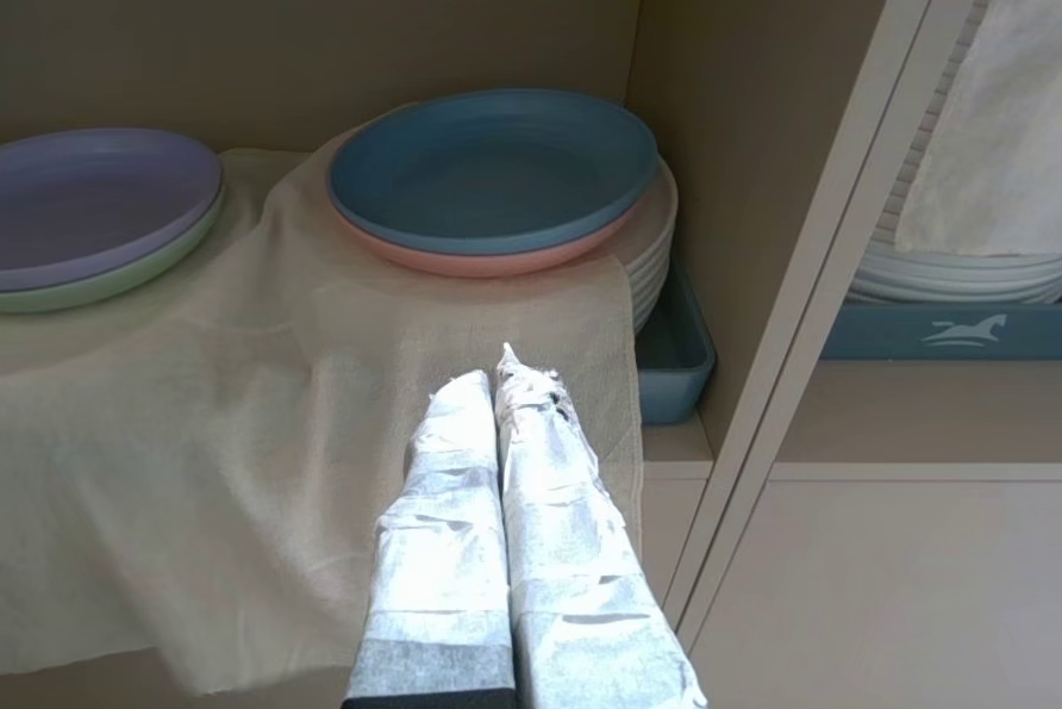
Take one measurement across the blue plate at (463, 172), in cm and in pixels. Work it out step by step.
Actual size ≈ 18.9 cm
Edge pixels: (330, 172), (653, 172)
Size in the image = 653 - 330 = 323 px
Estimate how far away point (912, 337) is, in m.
0.489
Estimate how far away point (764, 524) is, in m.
0.475
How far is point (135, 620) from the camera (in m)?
0.494
